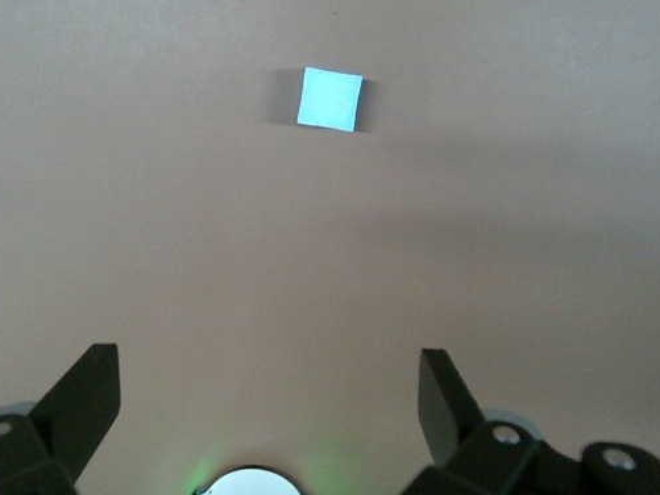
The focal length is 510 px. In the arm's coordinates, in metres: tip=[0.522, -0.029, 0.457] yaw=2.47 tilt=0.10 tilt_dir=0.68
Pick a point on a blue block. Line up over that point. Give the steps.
Blue block: at (331, 99)
Going straight down, the gripper lands at: (301, 167)
Offset right in the picture ≈ 0.034 m
Offset up in the picture ≈ 0.082 m
Picture right, in the arm's axes = (cos(yaw), sin(yaw)) = (cos(2.47), sin(2.47)) = (-0.783, 0.622)
Picture up, in the arm's axes = (-sin(yaw), cos(yaw)) = (-0.622, -0.783)
Move = offset right × picture right + offset up × picture up = 0.034 × (-0.783, 0.622) + 0.082 × (-0.622, -0.783) = (-0.078, -0.043) m
Goal = tip + move = (0.522, -0.029) + (-0.078, -0.043) = (0.444, -0.072) m
Length of the move = √((-0.078)² + (-0.043)²) = 0.089 m
Lined up to begin with (within 0.02 m)? 0.089 ≥ 0.02, so no
